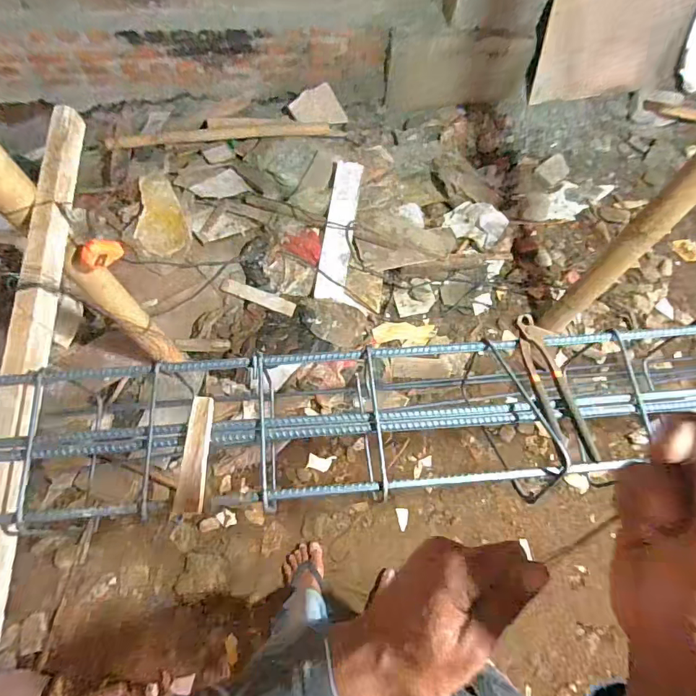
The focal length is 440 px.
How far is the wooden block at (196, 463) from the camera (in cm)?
56.5
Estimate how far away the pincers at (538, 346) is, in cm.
60.8
